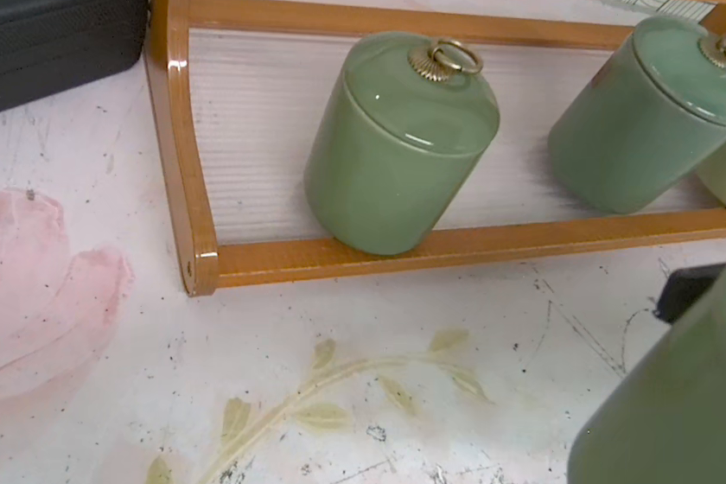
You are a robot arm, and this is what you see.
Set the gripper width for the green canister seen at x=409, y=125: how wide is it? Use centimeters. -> 7
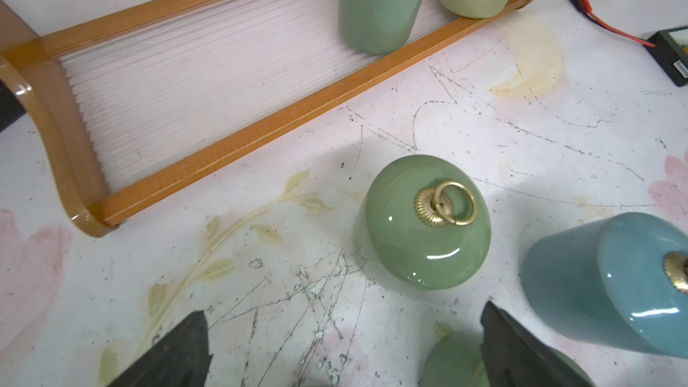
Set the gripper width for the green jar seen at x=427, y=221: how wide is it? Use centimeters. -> 7
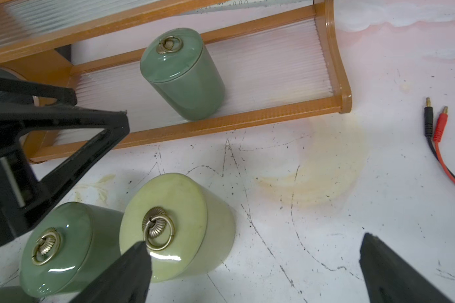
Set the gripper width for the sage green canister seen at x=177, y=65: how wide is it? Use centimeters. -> 7
